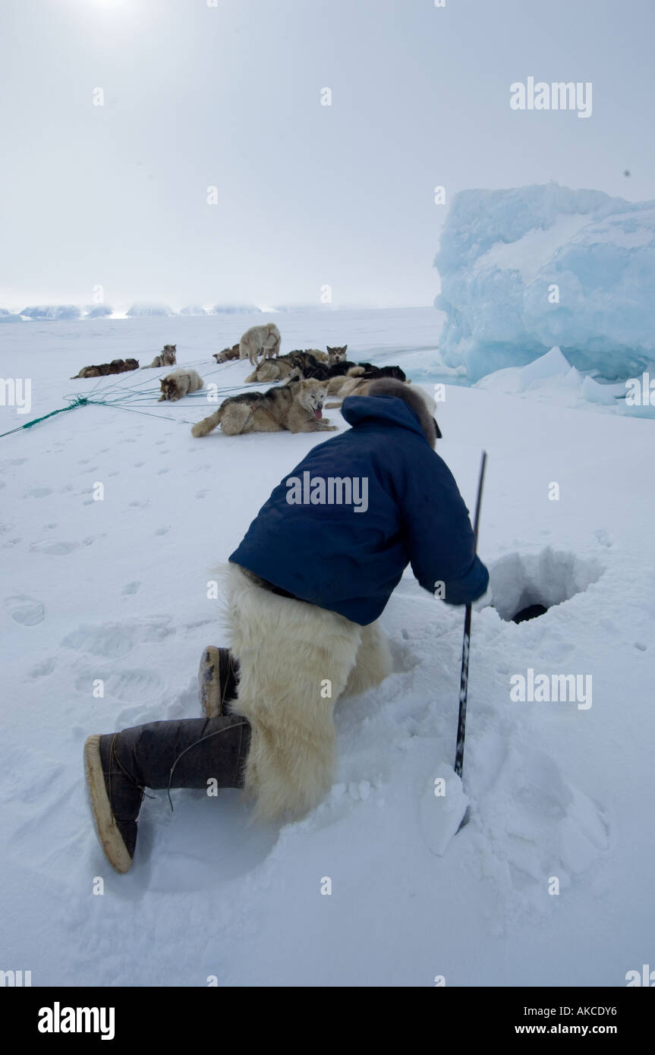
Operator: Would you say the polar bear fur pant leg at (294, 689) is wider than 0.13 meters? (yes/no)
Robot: yes
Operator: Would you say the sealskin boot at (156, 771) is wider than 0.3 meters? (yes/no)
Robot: no
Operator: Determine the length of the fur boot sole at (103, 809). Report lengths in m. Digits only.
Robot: 0.28
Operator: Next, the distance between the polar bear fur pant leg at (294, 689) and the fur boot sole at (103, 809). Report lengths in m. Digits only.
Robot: 0.47
